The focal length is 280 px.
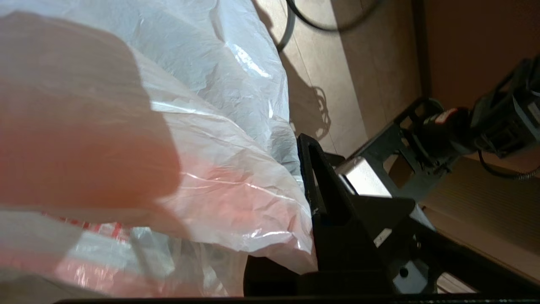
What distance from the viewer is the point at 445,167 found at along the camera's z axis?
0.52 metres

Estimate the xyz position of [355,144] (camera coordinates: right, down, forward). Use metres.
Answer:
(0.338, -0.040, 1.099)

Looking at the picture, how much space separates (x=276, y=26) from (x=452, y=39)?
0.65 meters

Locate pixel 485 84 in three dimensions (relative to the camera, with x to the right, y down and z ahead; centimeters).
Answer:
(75.2, -24.4, 95.9)

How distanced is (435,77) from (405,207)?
1070 millimetres

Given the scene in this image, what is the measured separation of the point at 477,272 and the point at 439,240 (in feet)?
0.10

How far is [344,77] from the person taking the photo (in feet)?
3.21

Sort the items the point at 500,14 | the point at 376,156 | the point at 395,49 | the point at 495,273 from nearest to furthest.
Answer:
1. the point at 495,273
2. the point at 376,156
3. the point at 500,14
4. the point at 395,49

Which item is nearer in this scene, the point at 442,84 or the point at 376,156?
the point at 376,156

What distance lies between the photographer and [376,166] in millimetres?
487

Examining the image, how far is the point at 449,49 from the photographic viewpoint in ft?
3.29

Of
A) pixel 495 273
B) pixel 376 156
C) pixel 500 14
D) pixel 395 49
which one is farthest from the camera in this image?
pixel 395 49

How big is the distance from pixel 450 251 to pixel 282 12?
76.3cm

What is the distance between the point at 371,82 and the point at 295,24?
0.39 metres

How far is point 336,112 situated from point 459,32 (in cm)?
48.9

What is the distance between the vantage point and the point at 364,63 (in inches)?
39.47

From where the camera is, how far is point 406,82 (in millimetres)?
1132

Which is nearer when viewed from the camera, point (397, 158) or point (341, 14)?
point (397, 158)

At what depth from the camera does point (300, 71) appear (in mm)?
882

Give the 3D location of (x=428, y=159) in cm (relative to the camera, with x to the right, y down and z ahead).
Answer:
(29.3, 1.0, 51.0)

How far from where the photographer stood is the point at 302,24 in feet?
2.75

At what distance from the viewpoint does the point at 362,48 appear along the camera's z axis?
98.3cm
